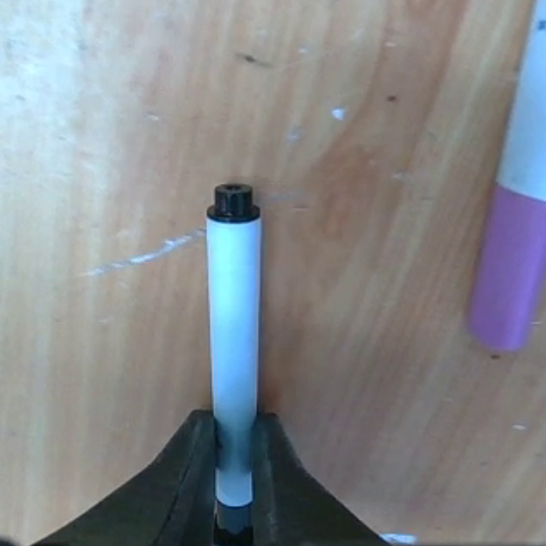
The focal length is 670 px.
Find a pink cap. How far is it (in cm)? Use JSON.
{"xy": [522, 226], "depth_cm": 11.7}
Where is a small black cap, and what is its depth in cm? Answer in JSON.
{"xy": [231, 205], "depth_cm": 12.0}
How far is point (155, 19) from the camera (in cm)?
11.1
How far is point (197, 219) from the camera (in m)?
0.13
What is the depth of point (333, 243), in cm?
13.0
